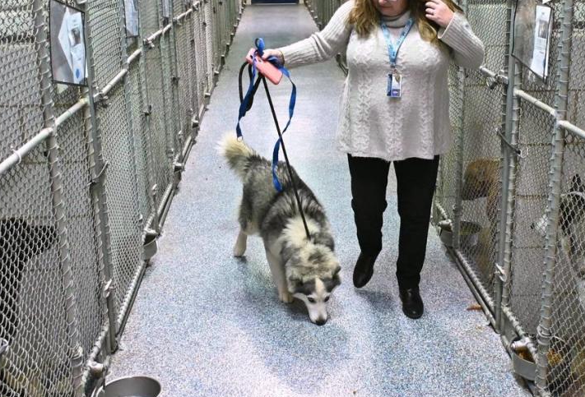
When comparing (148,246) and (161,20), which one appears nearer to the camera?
(148,246)

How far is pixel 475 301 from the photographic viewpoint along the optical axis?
3.40 metres

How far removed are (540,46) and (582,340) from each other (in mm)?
1028

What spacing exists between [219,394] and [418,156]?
4.20 ft

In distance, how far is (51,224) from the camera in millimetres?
2198

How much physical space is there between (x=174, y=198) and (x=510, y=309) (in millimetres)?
2703

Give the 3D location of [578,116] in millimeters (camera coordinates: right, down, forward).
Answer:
(993, -286, 2349)

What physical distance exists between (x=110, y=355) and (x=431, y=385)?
1.35 meters

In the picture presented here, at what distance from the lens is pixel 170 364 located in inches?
115

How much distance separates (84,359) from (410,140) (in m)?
1.57

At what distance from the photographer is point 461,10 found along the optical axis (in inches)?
118

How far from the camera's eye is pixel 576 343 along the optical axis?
239 cm

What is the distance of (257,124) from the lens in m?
6.79

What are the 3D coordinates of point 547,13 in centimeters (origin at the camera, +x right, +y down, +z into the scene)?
(85, -62, 225)

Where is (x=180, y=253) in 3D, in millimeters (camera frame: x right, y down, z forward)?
(-655, 322, 4026)

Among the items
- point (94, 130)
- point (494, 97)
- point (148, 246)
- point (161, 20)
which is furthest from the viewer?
point (161, 20)

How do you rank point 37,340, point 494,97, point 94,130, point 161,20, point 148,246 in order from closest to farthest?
point 37,340
point 94,130
point 494,97
point 148,246
point 161,20

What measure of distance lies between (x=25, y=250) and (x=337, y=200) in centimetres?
298

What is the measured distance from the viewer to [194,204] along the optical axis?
4806 mm

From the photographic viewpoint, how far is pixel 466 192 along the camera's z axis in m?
3.67

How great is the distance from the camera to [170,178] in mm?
4956

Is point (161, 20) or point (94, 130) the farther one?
point (161, 20)

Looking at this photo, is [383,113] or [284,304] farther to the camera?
[284,304]
